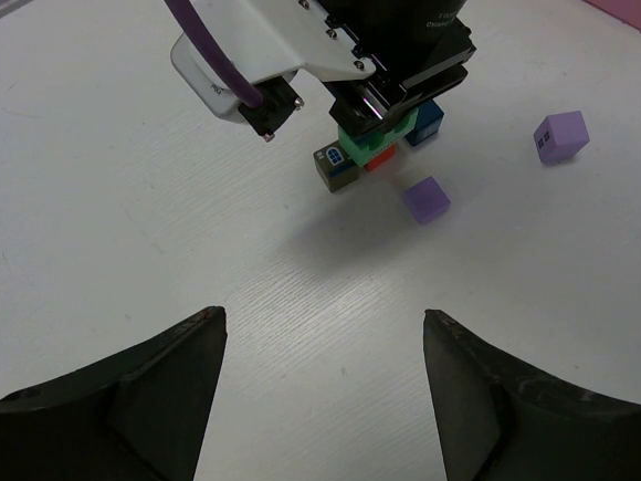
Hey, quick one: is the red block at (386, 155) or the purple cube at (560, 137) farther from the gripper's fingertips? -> The purple cube.
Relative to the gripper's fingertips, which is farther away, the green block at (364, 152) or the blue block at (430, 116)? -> The blue block.
